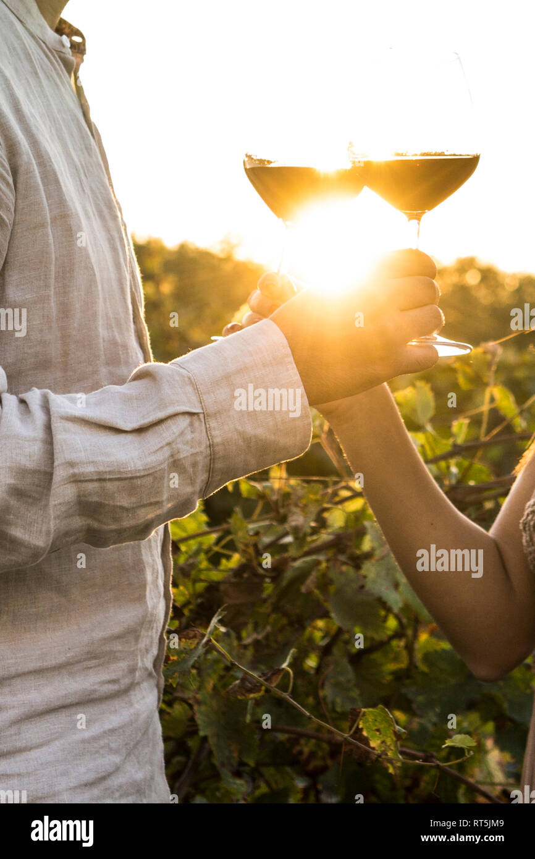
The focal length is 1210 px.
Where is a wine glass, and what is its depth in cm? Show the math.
Pixel: (416, 138)
Edges: (411, 50), (442, 355)
Size in pixels = √((442 − 411)² + (355 − 50)²) = 307 px
Actual size ≈ 21.0 cm
Distance = focal length × actual size ÷ size in pixels = 1210 × 21.0 ÷ 307 = 82.8 cm
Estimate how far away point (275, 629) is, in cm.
112.1
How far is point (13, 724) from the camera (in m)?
0.743
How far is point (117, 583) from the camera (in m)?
0.805
